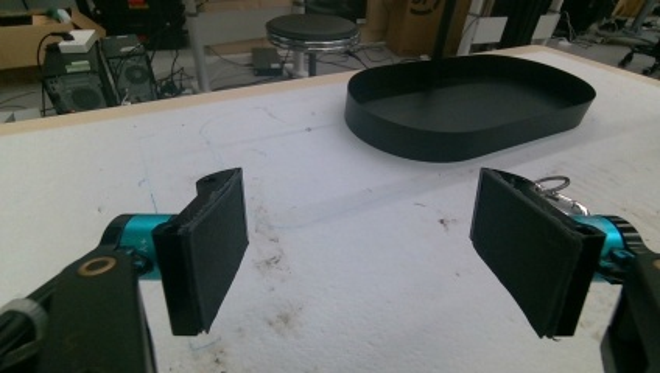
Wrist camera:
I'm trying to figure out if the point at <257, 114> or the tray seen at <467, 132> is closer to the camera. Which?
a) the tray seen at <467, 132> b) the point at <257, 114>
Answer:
a) the tray seen at <467, 132>
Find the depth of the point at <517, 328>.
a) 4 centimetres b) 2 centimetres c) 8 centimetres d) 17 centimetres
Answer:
d) 17 centimetres
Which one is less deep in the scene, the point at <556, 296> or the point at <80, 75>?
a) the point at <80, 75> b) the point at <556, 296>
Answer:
b) the point at <556, 296>
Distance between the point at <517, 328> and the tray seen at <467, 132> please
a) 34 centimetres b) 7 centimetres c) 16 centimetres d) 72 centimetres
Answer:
c) 16 centimetres
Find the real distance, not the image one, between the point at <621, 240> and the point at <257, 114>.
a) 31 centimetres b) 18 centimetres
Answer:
a) 31 centimetres
